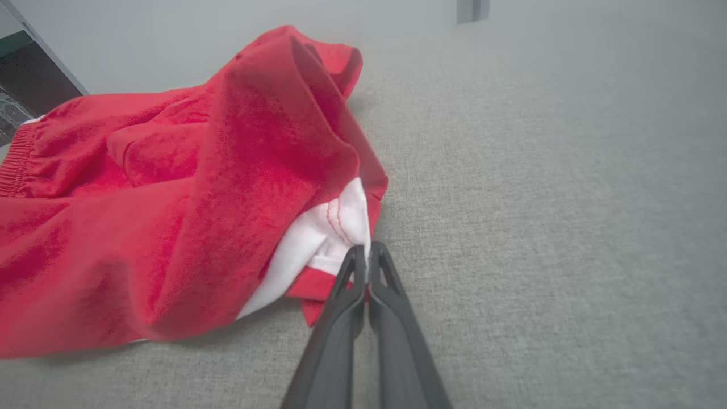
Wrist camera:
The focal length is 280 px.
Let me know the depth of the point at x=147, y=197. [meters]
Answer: 0.130
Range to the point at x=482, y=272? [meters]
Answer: 0.115
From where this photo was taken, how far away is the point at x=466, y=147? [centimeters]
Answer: 16.2
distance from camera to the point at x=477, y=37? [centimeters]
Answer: 26.7
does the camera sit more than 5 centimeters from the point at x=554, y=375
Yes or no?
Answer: Yes.
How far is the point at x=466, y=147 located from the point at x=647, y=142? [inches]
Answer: 3.7
